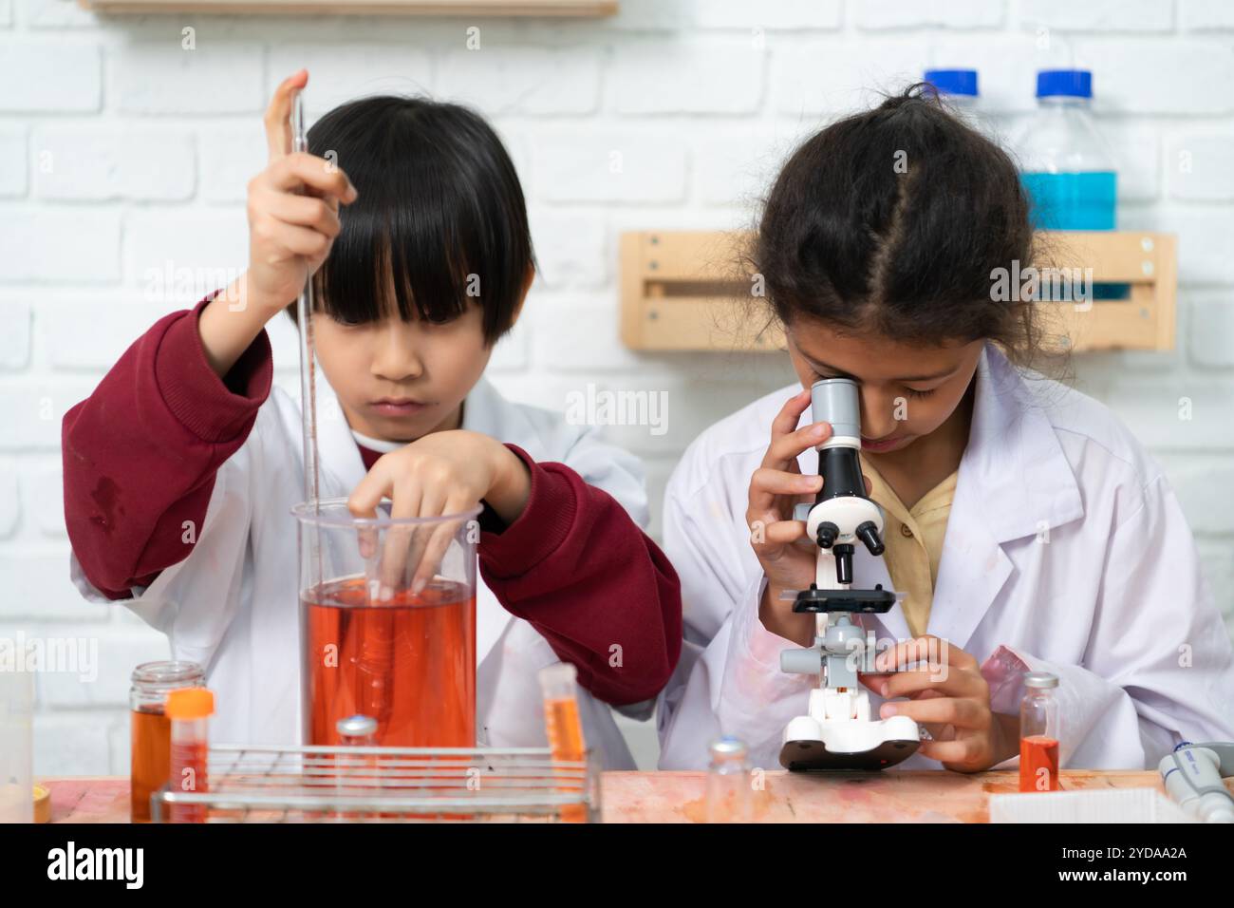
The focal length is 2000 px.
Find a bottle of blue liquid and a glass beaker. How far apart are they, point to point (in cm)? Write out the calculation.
Bottle of blue liquid: at (1068, 157), depth ≈ 189.3 cm
Glass beaker: at (386, 624), depth ≈ 113.5 cm
Difference across the image ≈ 67.3 cm
Depth difference = 189.3 − 113.5 = 75.8 cm
Straight-line distance = √(difference across the image² + depth difference²) = √(67.3² + 75.8²) = 101.4 cm
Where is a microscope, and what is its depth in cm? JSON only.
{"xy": [839, 604], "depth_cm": 128.0}
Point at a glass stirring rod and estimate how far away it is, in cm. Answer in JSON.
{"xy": [307, 331], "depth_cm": 122.1}
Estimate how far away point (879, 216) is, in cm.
141.8
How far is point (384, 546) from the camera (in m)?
1.151
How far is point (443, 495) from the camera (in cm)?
125.2
